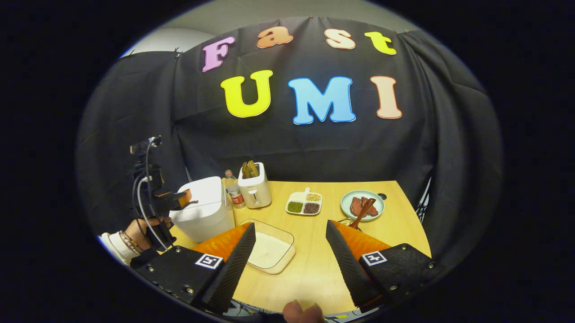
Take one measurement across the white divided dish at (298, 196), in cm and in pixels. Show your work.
True size ≈ 15.2 cm
Edges: (288, 199), (321, 203)
Size in pixels = √((321 - 288)² + (203 - 199)²) = 33 px
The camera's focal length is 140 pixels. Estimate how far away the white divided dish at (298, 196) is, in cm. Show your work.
Depth = focal length × true size / size in pixels = 140 × 15.2 / 33 = 64.5 cm
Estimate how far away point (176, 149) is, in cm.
77.2
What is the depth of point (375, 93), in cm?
57.3
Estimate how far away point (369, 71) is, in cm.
52.1
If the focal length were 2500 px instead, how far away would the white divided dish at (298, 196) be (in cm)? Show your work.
Depth = focal length × true size / size in pixels = 2500 × 15.2 / 33 = 1151.5 cm
